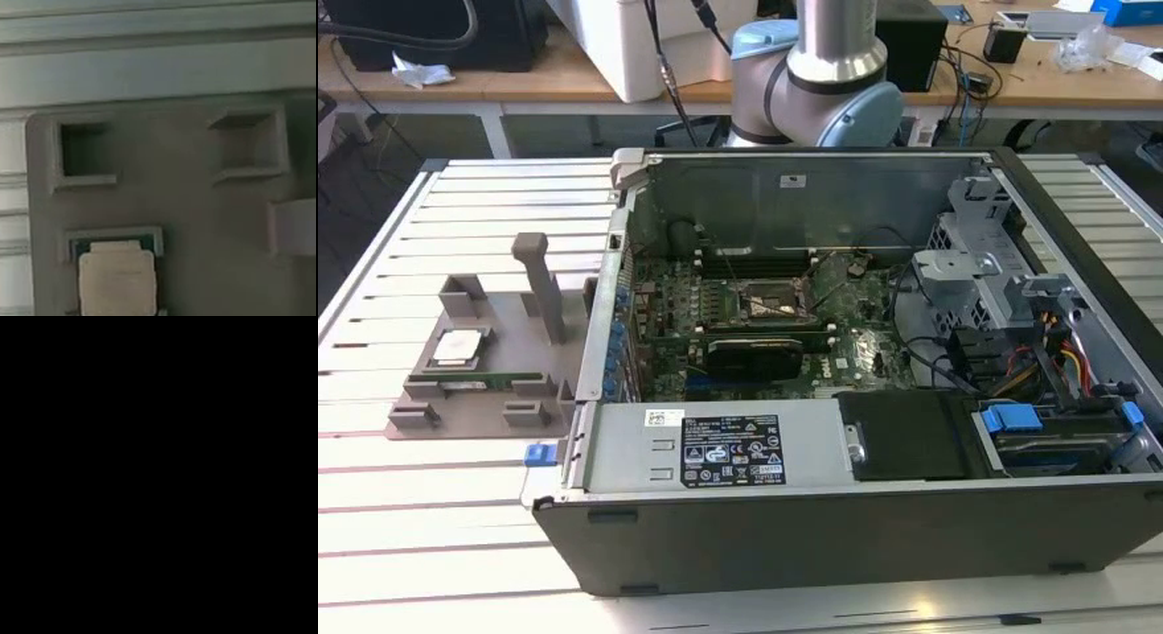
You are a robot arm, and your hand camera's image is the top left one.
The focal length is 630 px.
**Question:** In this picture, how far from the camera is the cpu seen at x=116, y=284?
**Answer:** Its depth is about 13.8 in.

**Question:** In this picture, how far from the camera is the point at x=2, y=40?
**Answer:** Its depth is about 14.8 in.

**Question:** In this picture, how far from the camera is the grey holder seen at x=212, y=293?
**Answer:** Its depth is about 14.8 in.

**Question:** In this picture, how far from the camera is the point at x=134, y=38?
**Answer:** Its depth is about 15.4 in.

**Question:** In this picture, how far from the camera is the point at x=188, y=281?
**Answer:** Its depth is about 14.7 in.

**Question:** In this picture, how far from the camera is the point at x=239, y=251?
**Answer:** Its depth is about 15.0 in.

